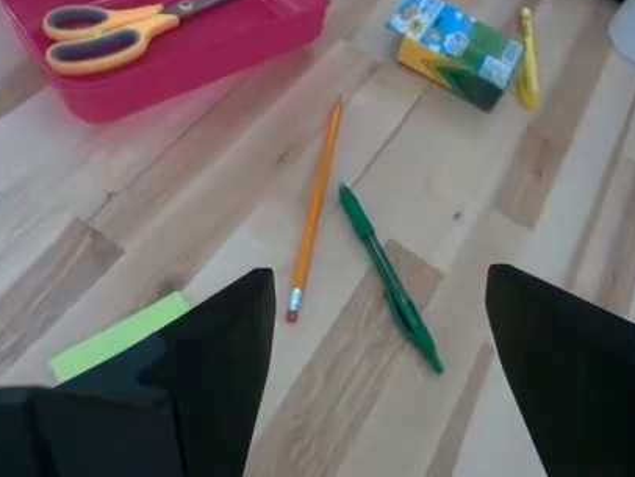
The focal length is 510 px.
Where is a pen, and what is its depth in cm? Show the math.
Position in the image: (401, 305)
Endpoints: (341, 184), (434, 371)
Span in the image = √((434 − 341)² + (371 − 184)²) = 209 px
Physical span ≈ 14.2 cm
Depth = focal length × physical span / span in the image = 510 × 14.2 / 209 = 34.7 cm
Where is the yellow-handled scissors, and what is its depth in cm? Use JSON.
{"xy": [102, 36], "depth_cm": 38.4}
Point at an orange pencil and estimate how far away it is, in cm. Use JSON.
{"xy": [301, 271], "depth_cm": 33.4}
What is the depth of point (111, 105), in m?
0.338
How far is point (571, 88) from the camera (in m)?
0.494
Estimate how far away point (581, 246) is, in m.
0.398
